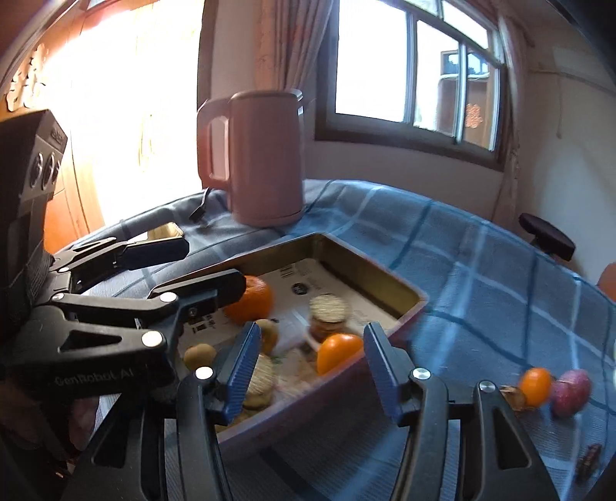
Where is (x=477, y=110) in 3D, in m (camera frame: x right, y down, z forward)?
(1.370, -1.279, 1.256)

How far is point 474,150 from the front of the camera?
1384 millimetres

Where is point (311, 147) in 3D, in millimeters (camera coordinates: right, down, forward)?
(5, -569, 1036)

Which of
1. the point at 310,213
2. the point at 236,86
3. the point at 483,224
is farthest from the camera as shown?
the point at 236,86

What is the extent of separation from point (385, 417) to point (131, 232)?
45.4 cm

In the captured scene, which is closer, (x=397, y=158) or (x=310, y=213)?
(x=310, y=213)

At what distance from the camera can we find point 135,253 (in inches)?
5.21

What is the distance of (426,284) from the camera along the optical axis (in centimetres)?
26.3

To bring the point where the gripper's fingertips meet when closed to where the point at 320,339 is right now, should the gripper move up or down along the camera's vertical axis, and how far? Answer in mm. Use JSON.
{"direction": "down", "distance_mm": 26}

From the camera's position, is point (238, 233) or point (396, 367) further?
point (238, 233)

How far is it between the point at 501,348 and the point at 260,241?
344 mm

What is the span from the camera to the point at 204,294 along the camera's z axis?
0.338ft

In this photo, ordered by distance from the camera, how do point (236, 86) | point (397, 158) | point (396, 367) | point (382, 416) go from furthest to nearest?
point (397, 158) > point (236, 86) > point (382, 416) > point (396, 367)

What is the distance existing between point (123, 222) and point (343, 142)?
1045 millimetres

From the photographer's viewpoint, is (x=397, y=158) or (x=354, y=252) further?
(x=397, y=158)

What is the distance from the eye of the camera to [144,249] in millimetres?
138

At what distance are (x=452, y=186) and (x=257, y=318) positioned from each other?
1.750 metres

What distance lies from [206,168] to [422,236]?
367mm

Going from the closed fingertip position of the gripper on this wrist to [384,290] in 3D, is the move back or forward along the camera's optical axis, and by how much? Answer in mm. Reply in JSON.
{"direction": "forward", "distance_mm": 91}

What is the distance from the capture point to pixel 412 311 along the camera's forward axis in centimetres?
16.5

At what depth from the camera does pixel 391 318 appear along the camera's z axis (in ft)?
0.712

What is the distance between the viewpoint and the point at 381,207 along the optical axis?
0.378m

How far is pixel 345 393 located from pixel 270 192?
314 millimetres

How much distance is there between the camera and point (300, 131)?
1.137 feet

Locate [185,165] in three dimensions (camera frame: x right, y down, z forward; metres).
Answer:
(-0.602, -0.484, 0.950)

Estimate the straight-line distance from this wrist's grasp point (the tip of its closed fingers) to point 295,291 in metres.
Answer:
0.123

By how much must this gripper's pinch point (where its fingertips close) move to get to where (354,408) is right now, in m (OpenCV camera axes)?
(0.030, 0.065, 0.015)
